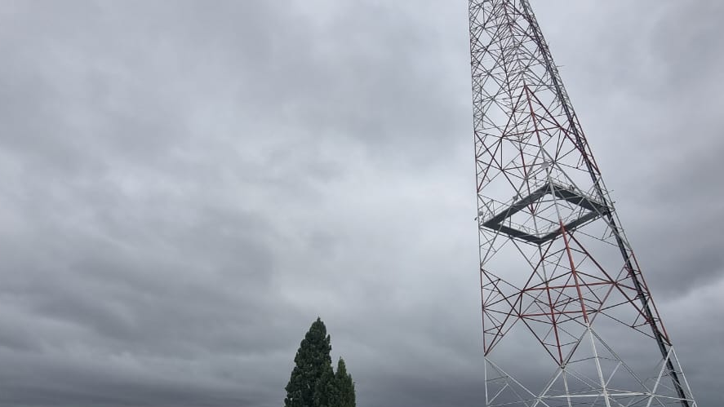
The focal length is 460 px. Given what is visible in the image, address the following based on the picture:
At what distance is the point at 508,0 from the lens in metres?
21.5

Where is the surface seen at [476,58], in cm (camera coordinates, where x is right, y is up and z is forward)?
(541, 679, 2220)

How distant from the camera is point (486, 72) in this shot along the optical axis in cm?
2145

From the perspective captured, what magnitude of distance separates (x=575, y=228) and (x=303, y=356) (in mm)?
12154

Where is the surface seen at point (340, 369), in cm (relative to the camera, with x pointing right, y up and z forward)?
(-85, -679, 1855)

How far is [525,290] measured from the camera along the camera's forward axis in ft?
50.6

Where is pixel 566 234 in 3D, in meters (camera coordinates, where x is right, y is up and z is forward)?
(6.81, -1.06, 15.26)

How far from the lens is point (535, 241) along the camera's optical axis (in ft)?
60.9

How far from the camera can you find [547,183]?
16.2 meters

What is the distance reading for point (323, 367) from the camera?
756 inches

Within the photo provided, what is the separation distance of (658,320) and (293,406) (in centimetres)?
1385

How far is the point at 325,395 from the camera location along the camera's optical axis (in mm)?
17915

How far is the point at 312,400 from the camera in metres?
18.7

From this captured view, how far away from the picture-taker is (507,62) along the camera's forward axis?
20351 mm
